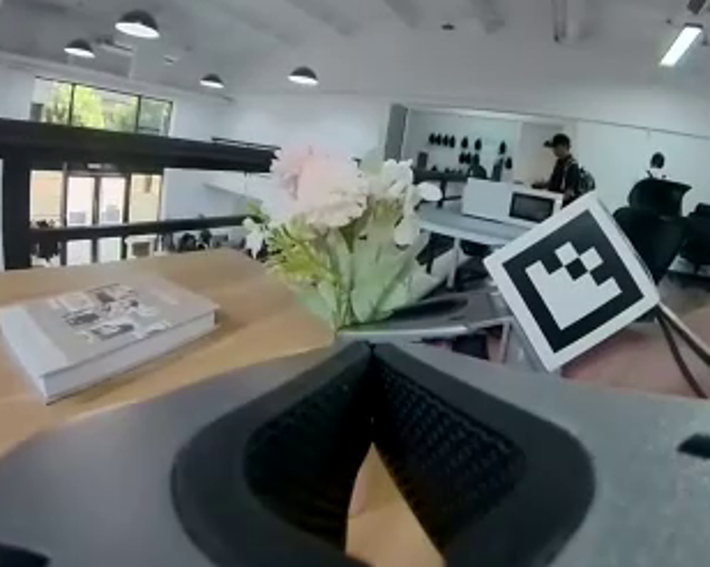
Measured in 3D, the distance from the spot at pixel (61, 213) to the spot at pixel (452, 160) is 7.43 meters.
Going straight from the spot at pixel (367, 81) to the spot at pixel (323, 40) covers 1.34 meters.
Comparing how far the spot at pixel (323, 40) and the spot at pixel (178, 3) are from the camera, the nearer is the spot at pixel (178, 3).
